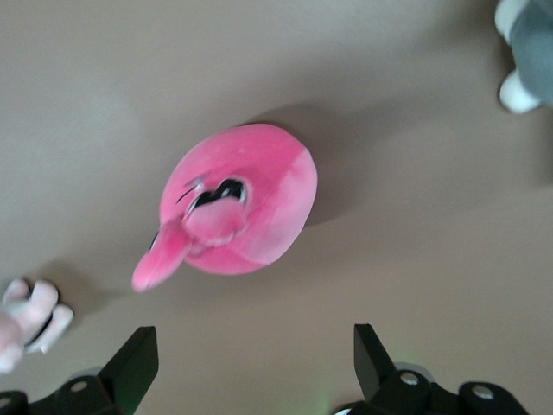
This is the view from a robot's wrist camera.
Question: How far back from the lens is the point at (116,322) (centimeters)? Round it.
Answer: 60 centimeters.

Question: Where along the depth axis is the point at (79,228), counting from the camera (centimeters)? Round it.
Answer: 51 centimeters.

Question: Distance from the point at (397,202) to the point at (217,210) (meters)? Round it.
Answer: 0.26 meters.

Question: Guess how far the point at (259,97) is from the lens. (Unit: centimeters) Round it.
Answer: 38 centimeters.

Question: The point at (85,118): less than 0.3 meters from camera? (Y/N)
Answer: N.

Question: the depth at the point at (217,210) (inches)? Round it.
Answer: 10 inches.

